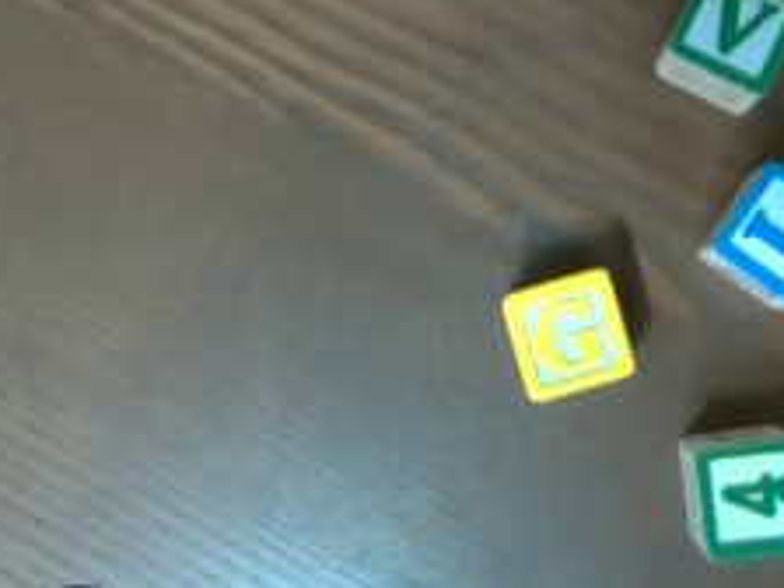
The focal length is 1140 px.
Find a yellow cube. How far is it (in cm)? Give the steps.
Pixel: (565, 316)
Opposite edges: (552, 280), (585, 391)
Apparent size = sqrt((585 - 552)^2 + (391 - 280)^2) = 116 px
Physical size: about 3.1 cm
Distance from the camera = focal length * physical size / apparent size = 1140 * 3.1 / 116 = 30.5 cm
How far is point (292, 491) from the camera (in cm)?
34.0
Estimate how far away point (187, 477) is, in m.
0.341
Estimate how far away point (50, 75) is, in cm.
34.9
